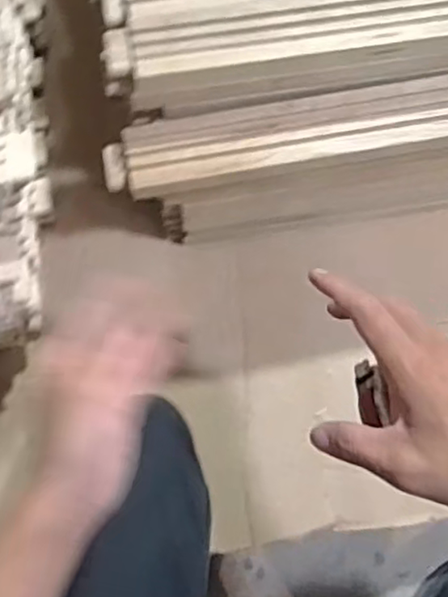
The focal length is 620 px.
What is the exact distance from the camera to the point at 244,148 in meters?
0.493

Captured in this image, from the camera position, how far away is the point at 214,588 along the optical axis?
2.312ft

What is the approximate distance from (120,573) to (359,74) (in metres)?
0.403

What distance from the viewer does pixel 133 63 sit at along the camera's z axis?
0.447 m

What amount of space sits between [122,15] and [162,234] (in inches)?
10.19

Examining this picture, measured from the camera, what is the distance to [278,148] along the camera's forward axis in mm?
497

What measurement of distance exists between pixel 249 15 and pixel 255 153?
10.8 cm

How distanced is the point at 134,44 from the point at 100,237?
253 millimetres

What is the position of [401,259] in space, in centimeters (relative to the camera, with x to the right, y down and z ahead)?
(18.7, -4.8, 69.7)

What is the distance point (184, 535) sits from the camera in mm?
488

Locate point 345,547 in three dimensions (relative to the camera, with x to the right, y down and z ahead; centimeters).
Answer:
(12.2, 25.3, 73.2)

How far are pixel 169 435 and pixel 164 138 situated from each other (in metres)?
0.234

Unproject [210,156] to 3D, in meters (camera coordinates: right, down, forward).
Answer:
(-0.011, -0.116, 0.493)

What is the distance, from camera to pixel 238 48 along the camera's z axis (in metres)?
0.457

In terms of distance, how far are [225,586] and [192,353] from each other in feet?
0.802

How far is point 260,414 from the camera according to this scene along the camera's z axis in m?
0.646

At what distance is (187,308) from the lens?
2.176ft

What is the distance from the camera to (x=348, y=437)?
36.5 cm
